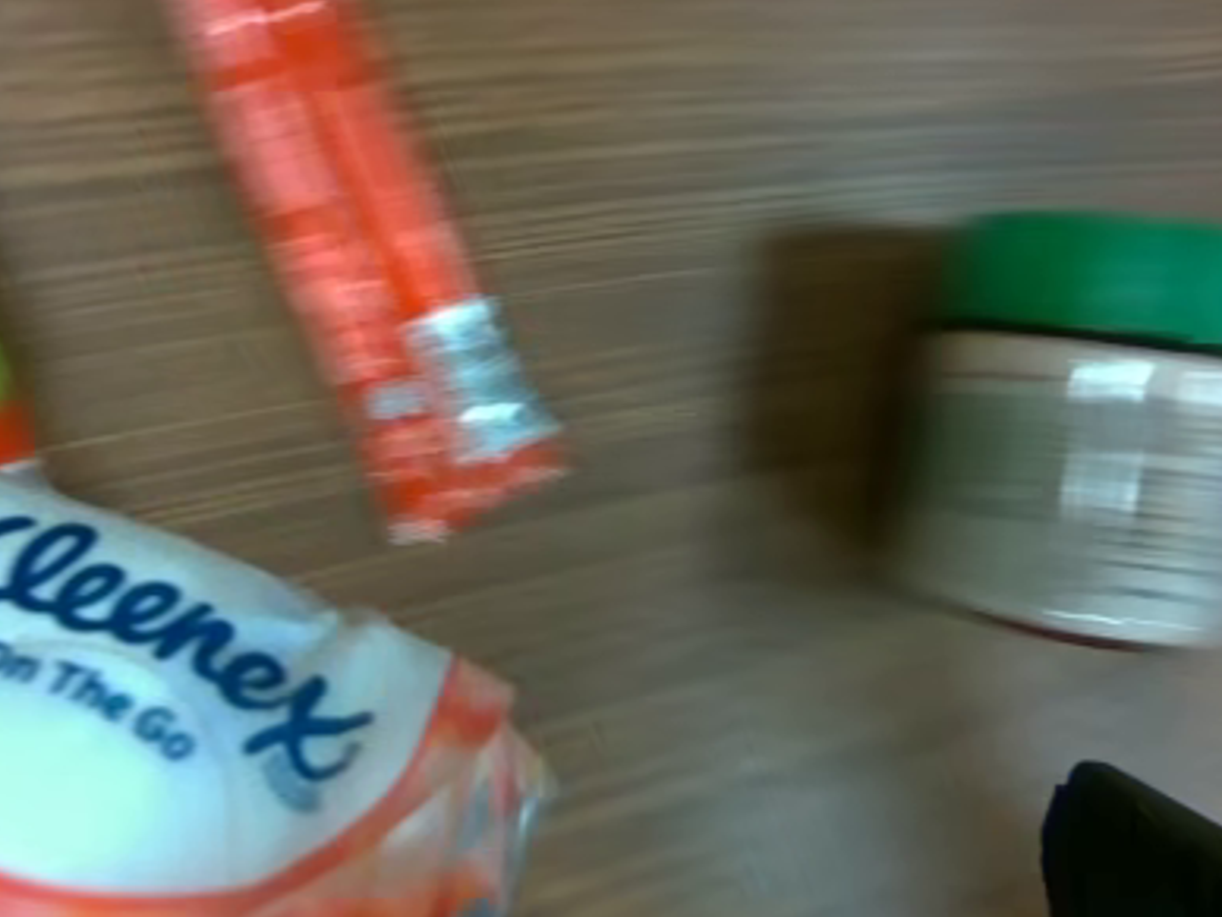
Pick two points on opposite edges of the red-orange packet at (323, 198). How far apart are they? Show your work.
True size ≈ 3.1 cm
Edge pixels: (261, 226), (417, 158)
Size in pixels = √((417 - 261)² + (226 - 158)²) = 170 px
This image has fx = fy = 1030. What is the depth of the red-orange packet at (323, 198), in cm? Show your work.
Distance from the camera = focal length · true size / size in pixels = 1030 · 3.1 / 170 = 18.8 cm
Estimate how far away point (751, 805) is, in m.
0.250
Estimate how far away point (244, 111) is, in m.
0.177
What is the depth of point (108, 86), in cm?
17.6
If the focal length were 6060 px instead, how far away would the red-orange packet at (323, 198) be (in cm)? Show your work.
Distance from the camera = focal length · true size / size in pixels = 6060 · 3.1 / 170 = 110.5 cm
